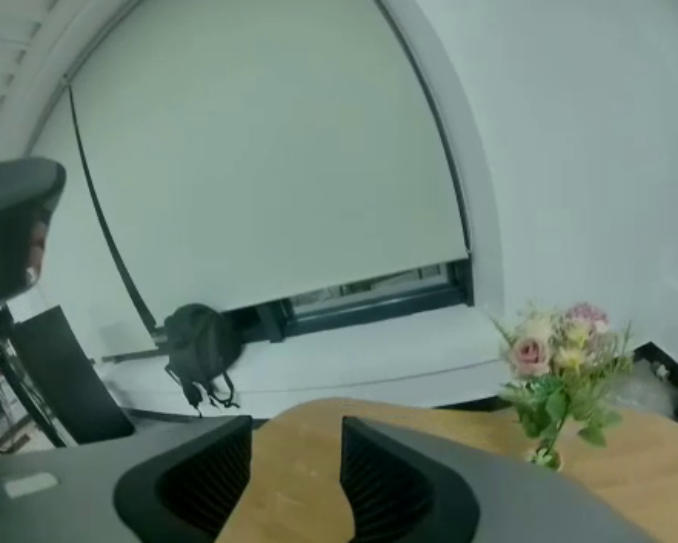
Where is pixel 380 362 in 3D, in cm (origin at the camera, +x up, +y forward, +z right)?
(-31.8, 79.3, 15.5)

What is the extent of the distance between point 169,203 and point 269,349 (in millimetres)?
844

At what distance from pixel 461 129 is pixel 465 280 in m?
0.569

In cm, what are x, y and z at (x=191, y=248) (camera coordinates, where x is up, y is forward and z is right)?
(12.3, 93.5, -67.1)

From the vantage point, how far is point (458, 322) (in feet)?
2.856

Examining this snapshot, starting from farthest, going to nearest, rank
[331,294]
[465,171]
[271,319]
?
1. [331,294]
2. [271,319]
3. [465,171]

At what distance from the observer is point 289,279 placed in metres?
0.936

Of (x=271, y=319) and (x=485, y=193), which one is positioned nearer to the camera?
(x=485, y=193)

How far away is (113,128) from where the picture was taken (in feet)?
2.567

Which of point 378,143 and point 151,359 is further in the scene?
point 151,359

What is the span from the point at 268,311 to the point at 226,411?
20.84 inches

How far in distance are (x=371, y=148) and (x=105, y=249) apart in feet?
5.069

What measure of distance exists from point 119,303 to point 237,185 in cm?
115.3

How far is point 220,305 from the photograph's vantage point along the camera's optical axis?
1.003 meters

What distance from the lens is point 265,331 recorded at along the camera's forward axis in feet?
3.689

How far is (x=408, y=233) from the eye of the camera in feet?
2.789

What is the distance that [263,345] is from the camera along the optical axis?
105.9 cm

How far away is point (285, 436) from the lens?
441mm

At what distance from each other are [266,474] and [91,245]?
1679mm

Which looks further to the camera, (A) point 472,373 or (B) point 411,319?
(B) point 411,319

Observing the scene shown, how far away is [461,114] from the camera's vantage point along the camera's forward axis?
2.005ft

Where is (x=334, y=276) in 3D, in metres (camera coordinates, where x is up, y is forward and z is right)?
(-0.017, 0.916, -0.017)

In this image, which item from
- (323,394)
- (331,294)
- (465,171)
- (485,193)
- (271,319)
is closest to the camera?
(485,193)
